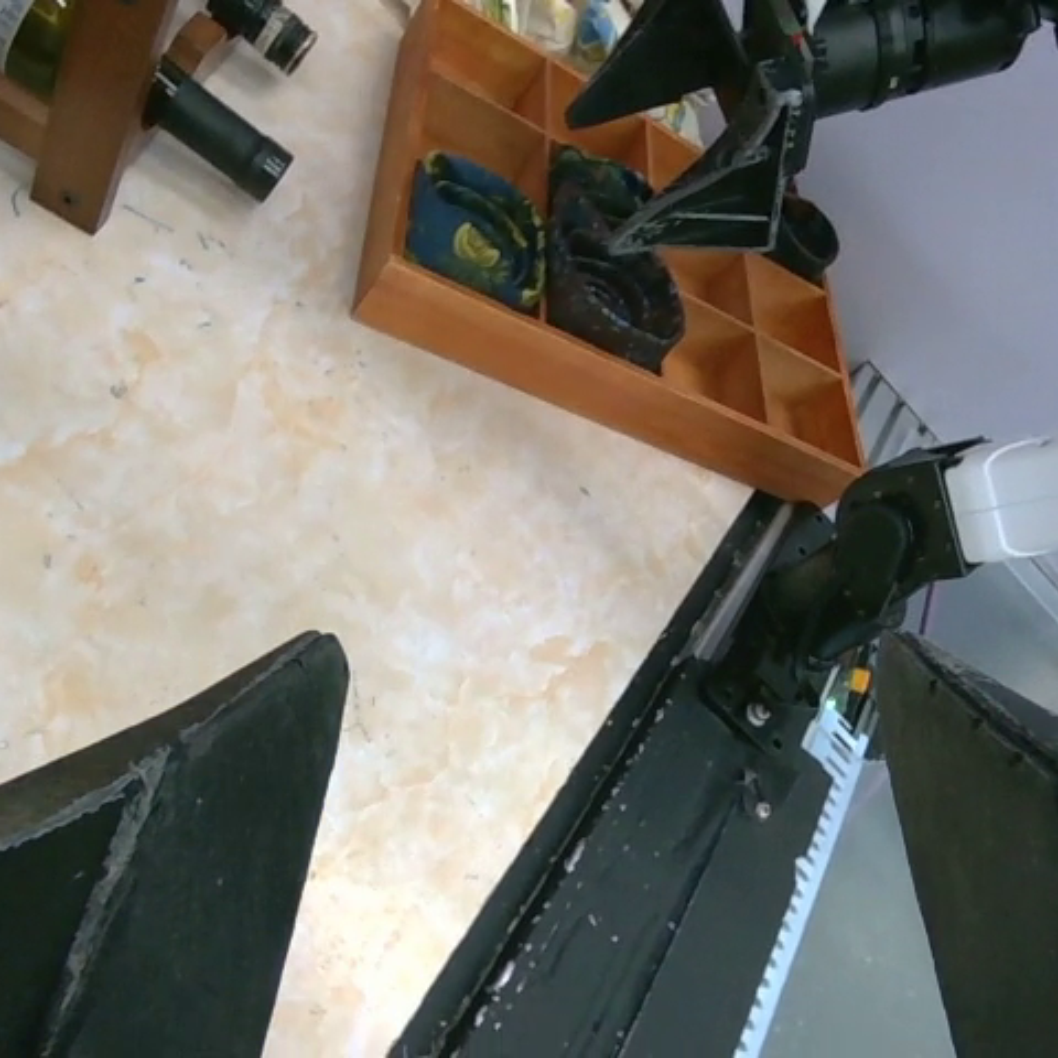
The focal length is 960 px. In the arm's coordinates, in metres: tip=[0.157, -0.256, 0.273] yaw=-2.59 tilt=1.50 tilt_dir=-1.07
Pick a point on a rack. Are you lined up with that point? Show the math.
Rack: pixel (80, 133)
Spot straight below the gripper: (192, 948)
Gap right in the picture: about -0.132 m
Gap up in the picture: about 0.290 m
Picture right, in the arm's axes = (cos(yaw), sin(yaw)) = (cos(-2.59), sin(-2.59)) = (-0.852, -0.524)
Picture up, in the arm's axes = (-sin(yaw), cos(yaw)) = (0.524, -0.852)
Move = gap right * picture right + gap up * picture up = -0.132 * (-0.852, -0.524) + 0.290 * (0.524, -0.852) = (0.264, -0.178) m
Goal = tip + move = (0.157, -0.256) + (0.264, -0.178) = (0.421, -0.434) m
Distance to move = sqrt(0.264^2 + (-0.178)^2) = 0.318 m
Lined up (within 0.02 m)? 0.318 >= 0.02, so no
